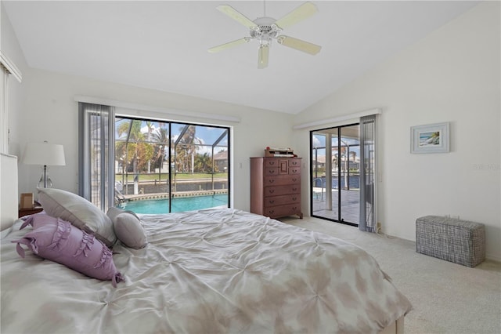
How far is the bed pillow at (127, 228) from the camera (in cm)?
147.7
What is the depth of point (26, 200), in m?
2.508
